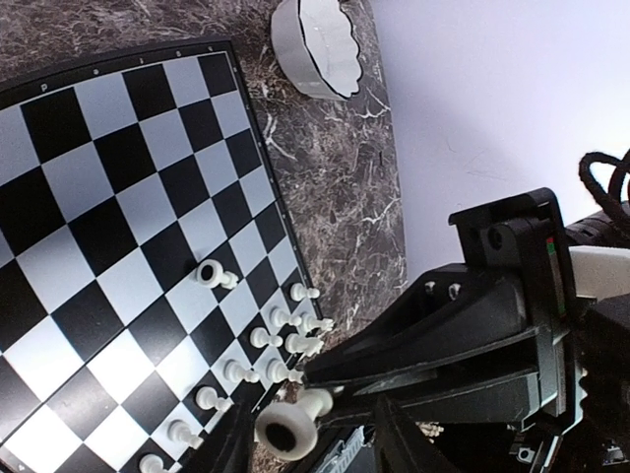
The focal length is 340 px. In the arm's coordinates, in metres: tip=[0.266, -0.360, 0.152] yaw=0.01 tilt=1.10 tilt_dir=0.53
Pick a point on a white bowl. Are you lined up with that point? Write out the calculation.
White bowl: pixel (320, 29)
Where the gripper would land if lowered vertically: (311, 416)
Offset right in the picture ≈ 0.228 m
Offset up in the picture ≈ 0.321 m
Picture right, in the arm's axes = (cos(yaw), sin(yaw)) = (cos(0.01), sin(0.01)) = (1.000, 0.010)
Picture up, in the arm's axes = (-sin(yaw), cos(yaw)) = (-0.010, 1.000)
Move = offset right · picture right + offset up · picture up = 0.228 · (1.000, 0.010) + 0.321 · (-0.010, 1.000) = (0.225, 0.323) m
New position = tip + move = (0.266, -0.360) + (0.225, 0.323) = (0.491, -0.037) m
Distance to move = √(0.225² + 0.323²) = 0.394 m
Lined up (within 0.02 m)? 0.394 ≥ 0.02, so no
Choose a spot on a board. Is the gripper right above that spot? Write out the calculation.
Board: pixel (136, 176)
Where the gripper would land if lowered vertically: (311, 416)
Offset right in the picture ≈ 0.013 m (measured in the arm's xy plane; from this camera angle, the point appears left of the landing spot)
Offset up in the picture ≈ 0.093 m
Picture right, in the arm's axes = (cos(yaw), sin(yaw)) = (cos(0.01), sin(0.01)) = (1.000, 0.010)
Picture up, in the arm's axes = (-sin(yaw), cos(yaw)) = (-0.010, 1.000)
Move = offset right · picture right + offset up · picture up = 0.013 · (1.000, 0.010) + 0.093 · (-0.010, 1.000) = (0.012, 0.093) m
New position = tip + move = (0.266, -0.360) + (0.012, 0.093) = (0.278, -0.267) m
Distance to move = √(0.012² + 0.093²) = 0.094 m
Lined up (within 0.02 m)? 0.094 ≥ 0.02, so no
